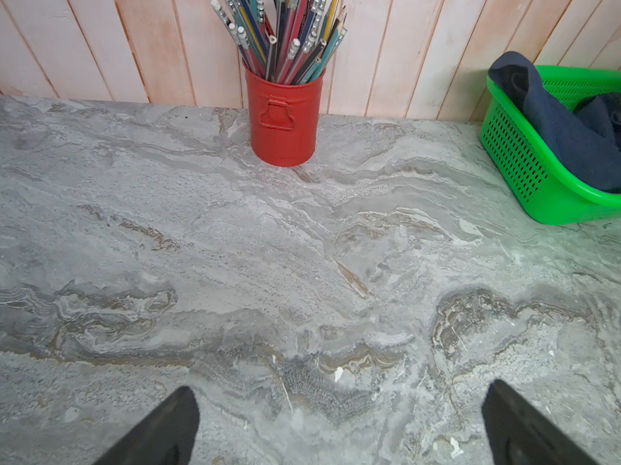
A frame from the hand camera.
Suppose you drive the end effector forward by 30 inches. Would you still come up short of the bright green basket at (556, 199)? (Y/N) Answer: N.
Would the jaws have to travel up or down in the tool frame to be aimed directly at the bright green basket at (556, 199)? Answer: It's down.
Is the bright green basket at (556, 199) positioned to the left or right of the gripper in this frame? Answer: Easy: right.
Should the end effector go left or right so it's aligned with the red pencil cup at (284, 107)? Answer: Pretty sure it's left.
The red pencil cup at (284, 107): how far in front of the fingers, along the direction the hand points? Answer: 0.302 meters along the approach axis.
